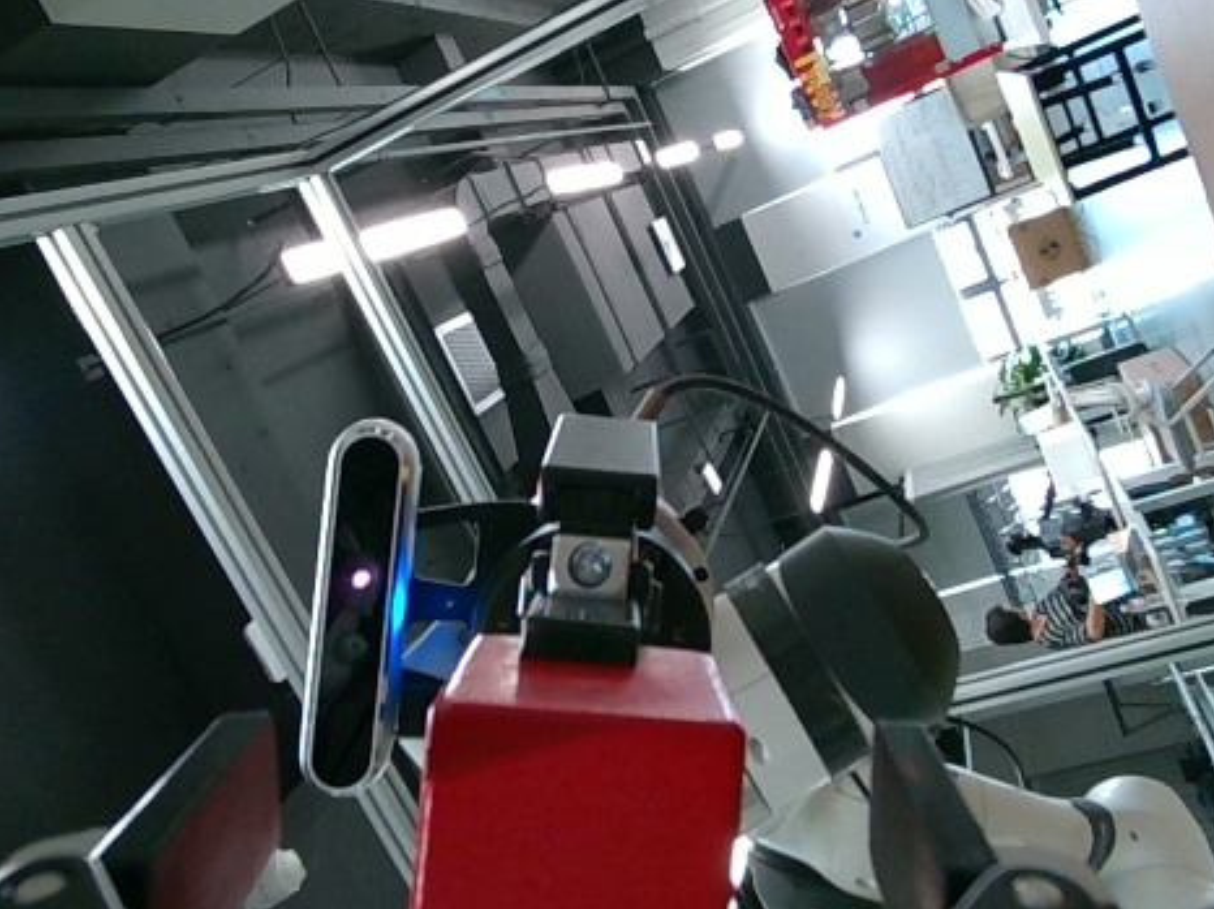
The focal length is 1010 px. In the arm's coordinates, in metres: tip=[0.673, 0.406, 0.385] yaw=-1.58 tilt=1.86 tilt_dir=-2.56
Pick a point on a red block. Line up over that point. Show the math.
Red block: pixel (582, 839)
Spot straight below the gripper: (628, 728)
Gap right in the picture ~ 0.005 m (measured parallel to the ground, though from here the point appears left of the landing spot)
Gap up in the picture ~ 0.014 m (measured parallel to the ground, though from here the point appears below the landing spot)
Picture right, in the arm's axes = (cos(yaw), sin(yaw)) = (cos(-1.58), sin(-1.58)) = (-0.009, -1.000)
Picture up, in the arm's axes = (-sin(yaw), cos(yaw)) = (1.000, -0.009)
Move = gap right * picture right + gap up * picture up = 0.005 * (-0.009, -1.000) + 0.014 * (1.000, -0.009) = (0.014, -0.005) m
Goal = tip + move = (0.673, 0.406) + (0.014, -0.005) = (0.687, 0.401) m
Distance to move = sqrt(0.014**2 + (-0.005)**2) = 0.015 m
Already lined up (within 0.02 m)? 0.015 < 0.02, so yes
